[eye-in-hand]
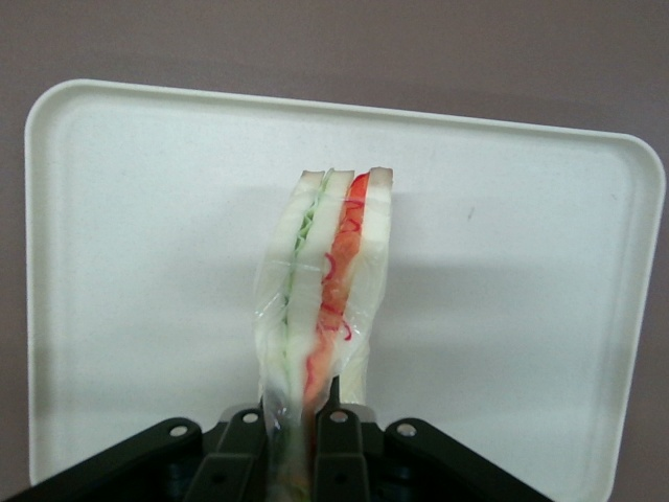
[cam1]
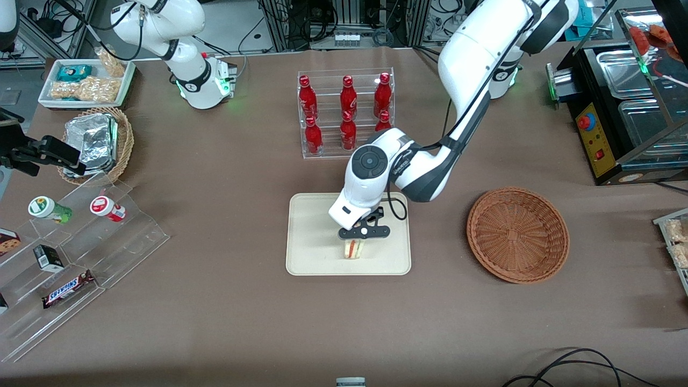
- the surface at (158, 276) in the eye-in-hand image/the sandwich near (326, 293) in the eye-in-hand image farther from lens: The surface at (158, 276) in the eye-in-hand image.
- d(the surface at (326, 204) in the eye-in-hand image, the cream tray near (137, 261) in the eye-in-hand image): 142 mm.
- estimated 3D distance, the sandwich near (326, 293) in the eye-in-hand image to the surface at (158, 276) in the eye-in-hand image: 144 mm.
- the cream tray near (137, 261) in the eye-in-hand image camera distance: 243 mm.
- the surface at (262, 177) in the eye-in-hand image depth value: 242 mm.
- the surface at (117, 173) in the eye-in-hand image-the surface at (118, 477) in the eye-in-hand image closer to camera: The surface at (118, 477) in the eye-in-hand image.
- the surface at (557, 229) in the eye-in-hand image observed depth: 258 mm.
